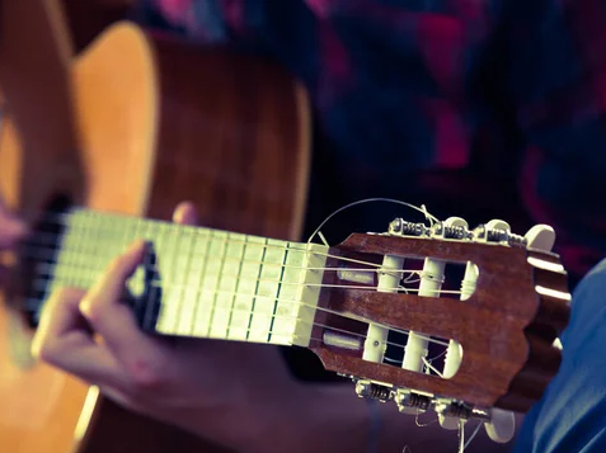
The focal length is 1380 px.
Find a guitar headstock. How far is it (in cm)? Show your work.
Location: (444, 316)
Edge pixels: (316, 314), (565, 319)
Apparent size = sqrt((565 - 316)^2 + (319 - 314)^2) = 249 px
True size: about 13.5 cm
Distance from the camera = focal length * true size / apparent size = 1380 * 13.5 / 249 = 74.8 cm
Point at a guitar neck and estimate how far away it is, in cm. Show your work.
Location: (193, 275)
Edge pixels: (33, 240), (315, 301)
Apparent size = sqrt((315 - 33)^2 + (301 - 240)^2) = 289 px
True size: about 19.3 cm
Distance from the camera = focal length * true size / apparent size = 1380 * 19.3 / 289 = 92.2 cm
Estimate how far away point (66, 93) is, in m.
1.32
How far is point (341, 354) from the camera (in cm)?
79.1
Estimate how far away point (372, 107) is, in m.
1.06
